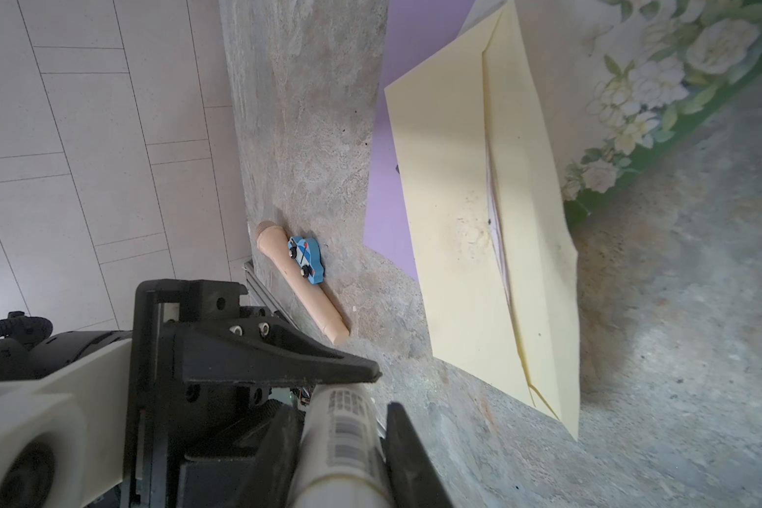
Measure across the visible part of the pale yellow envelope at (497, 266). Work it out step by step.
Physical size ≈ 21.8 cm
Edge pixels: (454, 41), (523, 401)
Apparent size = √((523 - 454)² + (401 - 41)²) = 367 px
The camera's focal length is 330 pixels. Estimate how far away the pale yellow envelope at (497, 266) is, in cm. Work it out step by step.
Distance from the camera = focal length × physical size / apparent size = 330 × 21.8 / 367 = 19.6 cm
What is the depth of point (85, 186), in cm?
63.2
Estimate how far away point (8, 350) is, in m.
0.16
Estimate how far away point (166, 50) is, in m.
0.63
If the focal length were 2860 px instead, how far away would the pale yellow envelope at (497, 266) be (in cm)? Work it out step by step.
Distance from the camera = focal length × physical size / apparent size = 2860 × 21.8 / 367 = 169.9 cm
